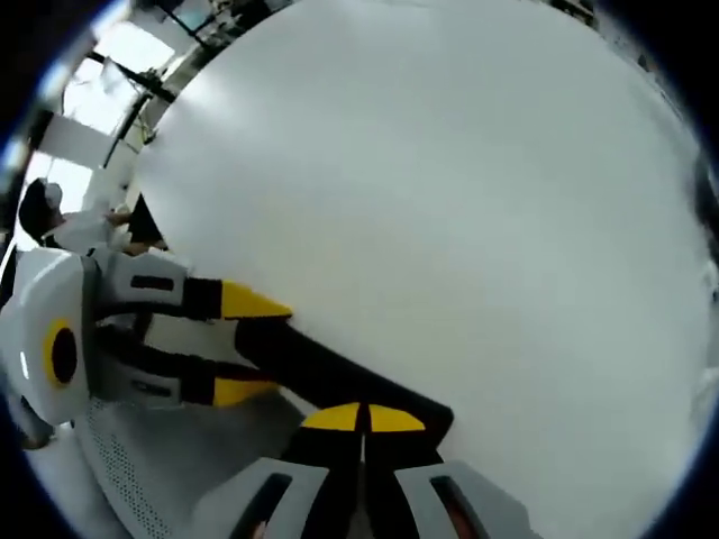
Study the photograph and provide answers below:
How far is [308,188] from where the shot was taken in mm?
161

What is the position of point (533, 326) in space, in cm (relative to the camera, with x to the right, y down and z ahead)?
(10.0, 2.1, 11.2)

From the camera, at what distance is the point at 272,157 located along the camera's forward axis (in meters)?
0.176

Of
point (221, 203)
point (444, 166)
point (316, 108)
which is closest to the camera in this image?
point (444, 166)

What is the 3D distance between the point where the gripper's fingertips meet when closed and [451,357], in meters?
0.043

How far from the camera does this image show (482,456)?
4.41 inches

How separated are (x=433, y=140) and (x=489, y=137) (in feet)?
0.140

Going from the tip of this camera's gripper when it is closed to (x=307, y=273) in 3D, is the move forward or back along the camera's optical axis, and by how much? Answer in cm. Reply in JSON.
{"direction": "forward", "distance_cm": 2.8}

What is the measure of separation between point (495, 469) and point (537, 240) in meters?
0.153

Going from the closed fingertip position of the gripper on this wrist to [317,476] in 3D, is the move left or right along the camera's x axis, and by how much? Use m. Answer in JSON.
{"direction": "left", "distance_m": 0.024}

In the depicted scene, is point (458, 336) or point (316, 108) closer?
point (458, 336)

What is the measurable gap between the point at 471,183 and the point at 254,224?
0.163m

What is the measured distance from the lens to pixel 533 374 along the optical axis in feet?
0.358

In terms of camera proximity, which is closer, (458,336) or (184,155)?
(458,336)

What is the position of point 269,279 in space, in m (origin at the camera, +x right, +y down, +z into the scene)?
(-0.067, -0.008, 0.164)

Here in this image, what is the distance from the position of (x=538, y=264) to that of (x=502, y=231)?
1.19 inches

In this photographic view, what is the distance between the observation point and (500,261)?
121 millimetres

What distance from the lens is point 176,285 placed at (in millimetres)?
99

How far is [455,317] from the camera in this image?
127 mm

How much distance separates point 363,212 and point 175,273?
0.388 ft

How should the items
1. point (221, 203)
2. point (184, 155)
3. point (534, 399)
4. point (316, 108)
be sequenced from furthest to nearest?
point (184, 155) → point (221, 203) → point (316, 108) → point (534, 399)

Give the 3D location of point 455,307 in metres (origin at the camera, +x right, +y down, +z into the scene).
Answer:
(0.053, 0.009, 0.127)

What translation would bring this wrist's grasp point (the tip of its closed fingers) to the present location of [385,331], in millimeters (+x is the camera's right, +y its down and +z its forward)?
(3, -31, 10)

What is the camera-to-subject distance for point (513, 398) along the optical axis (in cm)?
11.1

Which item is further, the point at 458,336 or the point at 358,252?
the point at 358,252

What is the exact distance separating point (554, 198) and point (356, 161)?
141 millimetres

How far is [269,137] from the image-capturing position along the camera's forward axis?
181mm
